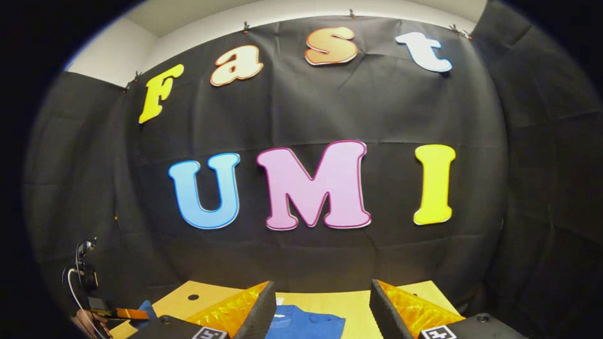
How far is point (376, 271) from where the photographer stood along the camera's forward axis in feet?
1.970

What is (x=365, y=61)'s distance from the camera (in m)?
0.597

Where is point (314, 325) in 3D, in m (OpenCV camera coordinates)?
(0.026, 0.497, 0.414)

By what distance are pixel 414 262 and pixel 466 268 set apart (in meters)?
0.261

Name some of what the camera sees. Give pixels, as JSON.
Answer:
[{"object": "cable", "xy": [71, 281]}]

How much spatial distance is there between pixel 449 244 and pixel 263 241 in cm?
68.7

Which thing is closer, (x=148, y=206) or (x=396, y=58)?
(x=396, y=58)

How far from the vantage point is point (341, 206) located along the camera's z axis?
0.609 metres

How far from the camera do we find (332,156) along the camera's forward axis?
613mm

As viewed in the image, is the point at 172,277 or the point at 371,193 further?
the point at 172,277

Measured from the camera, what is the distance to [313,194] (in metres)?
0.624

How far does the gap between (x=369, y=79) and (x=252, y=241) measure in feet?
2.473

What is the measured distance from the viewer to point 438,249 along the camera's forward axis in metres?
0.555

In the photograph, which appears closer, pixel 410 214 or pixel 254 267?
pixel 410 214

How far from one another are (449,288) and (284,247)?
0.717m

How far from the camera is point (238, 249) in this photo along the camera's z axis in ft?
2.234

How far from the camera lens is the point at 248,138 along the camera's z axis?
0.663 meters

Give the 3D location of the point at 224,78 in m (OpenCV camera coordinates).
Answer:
(-0.302, -0.412, 0.680)
